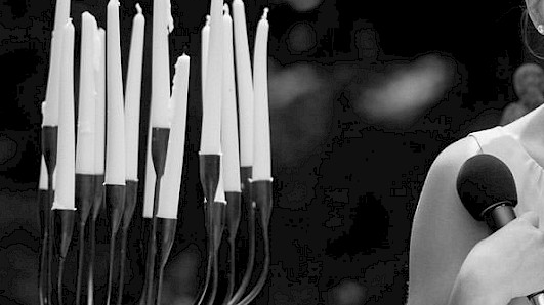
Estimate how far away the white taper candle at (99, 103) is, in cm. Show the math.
Opposite edges: (99, 27), (99, 179)
Actual size ~ 21.0 cm
Size in pixels = 179 - 27 = 152 px
Focal length ~ 3740 px
Depth = focal length * actual size / size in pixels = 3740 * 21.0 / 152 = 516.7 cm
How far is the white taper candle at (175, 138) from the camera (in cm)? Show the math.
Opposite edges: (185, 55), (166, 219)
Actual size ~ 23.0 cm
Size in pixels = sqrt((185 - 166)**2 + (219 - 55)**2) = 165 px
Depth = focal length * actual size / size in pixels = 3740 * 23.0 / 165 = 521.3 cm
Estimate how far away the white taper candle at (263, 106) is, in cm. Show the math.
Opposite edges: (264, 11), (264, 182)
Actual size ~ 24.5 cm
Size in pixels = 182 - 11 = 171 px
Depth = focal length * actual size / size in pixels = 3740 * 24.5 / 171 = 535.8 cm
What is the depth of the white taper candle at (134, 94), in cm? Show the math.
Opposite edges: (137, 6), (129, 183)
Actual size ~ 24.7 cm
Size in pixels = sqrt((137 - 129)**2 + (183 - 6)**2) = 177 px
Depth = focal length * actual size / size in pixels = 3740 * 24.7 / 177 = 521.9 cm
